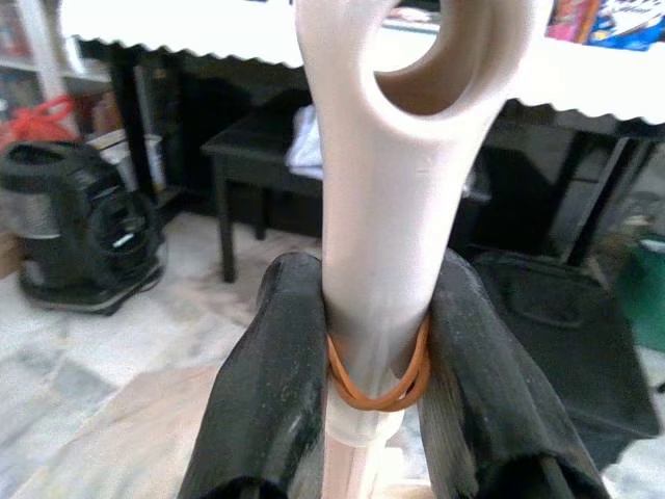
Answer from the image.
Q1. What distance is there between the point at (393, 373) and the point at (157, 270)?
A: 122.7 cm
B: 56.5 cm
A1. A

Q2. Between the point at (404, 152) and the point at (157, 270), what's closest to the camera?
A: the point at (404, 152)
B: the point at (157, 270)
A2. A

Q3. does the point at (393, 373) exceed 3.6 cm in distance from the camera
A: Yes
B: No
A3. A

Q4. Which is farther away in this picture, the point at (646, 477) or the point at (108, 303)?
A: the point at (646, 477)
B: the point at (108, 303)
A4. B

Q5. What is the true 3D distance from the point at (404, 152) to the point at (108, 303)?
A: 118.1 cm
B: 221.5 cm
C: 63.0 cm
D: 33.6 cm
A5. A

